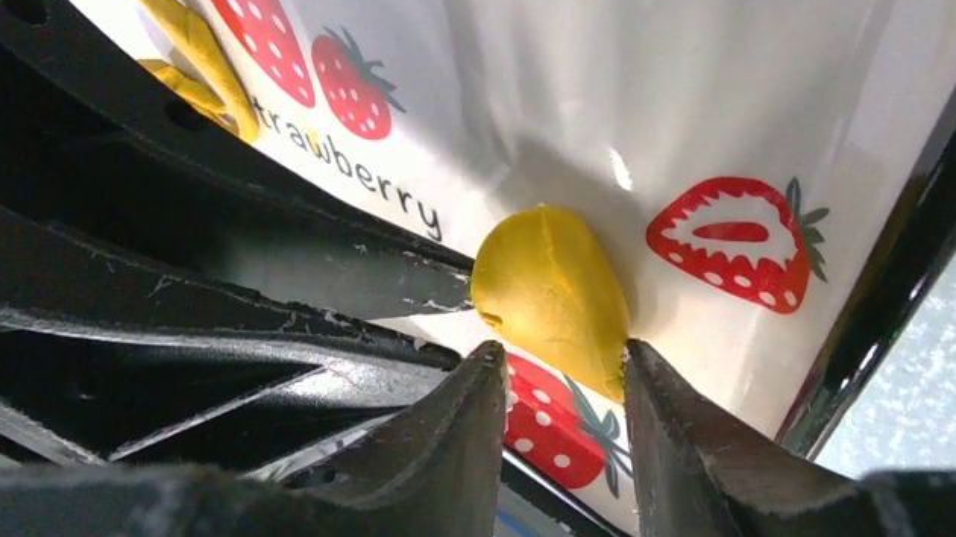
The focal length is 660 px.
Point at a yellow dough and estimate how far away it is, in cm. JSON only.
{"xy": [550, 304], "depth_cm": 14.4}
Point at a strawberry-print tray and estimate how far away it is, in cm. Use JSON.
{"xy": [676, 69], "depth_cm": 10.9}
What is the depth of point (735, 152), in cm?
11.2
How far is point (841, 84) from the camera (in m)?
0.091
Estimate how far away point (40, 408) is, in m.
0.125
